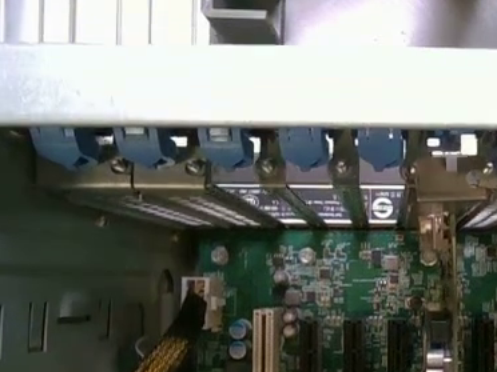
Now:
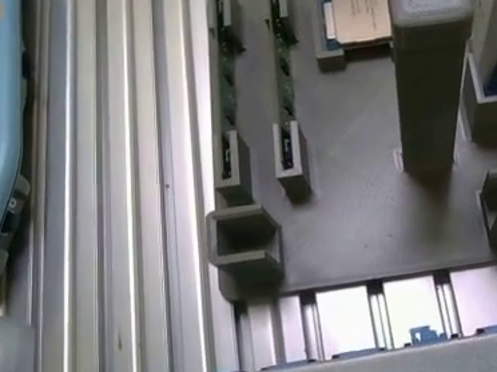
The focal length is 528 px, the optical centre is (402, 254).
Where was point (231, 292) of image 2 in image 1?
hidden
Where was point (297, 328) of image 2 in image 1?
hidden
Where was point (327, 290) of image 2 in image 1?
hidden
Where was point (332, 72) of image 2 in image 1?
out of view
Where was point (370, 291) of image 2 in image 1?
hidden
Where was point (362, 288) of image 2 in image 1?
hidden
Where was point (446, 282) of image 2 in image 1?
hidden
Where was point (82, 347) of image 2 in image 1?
hidden
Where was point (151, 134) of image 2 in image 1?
out of view
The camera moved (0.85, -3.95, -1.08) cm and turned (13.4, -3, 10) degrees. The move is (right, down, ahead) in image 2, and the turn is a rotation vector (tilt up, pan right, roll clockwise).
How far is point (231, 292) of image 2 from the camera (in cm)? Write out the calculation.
Same point in image 1: hidden, so can't triangulate
Estimated depth: about 30.3 cm
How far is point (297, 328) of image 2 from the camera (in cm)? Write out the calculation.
Same point in image 1: hidden, so can't triangulate
Estimated depth: about 30.1 cm
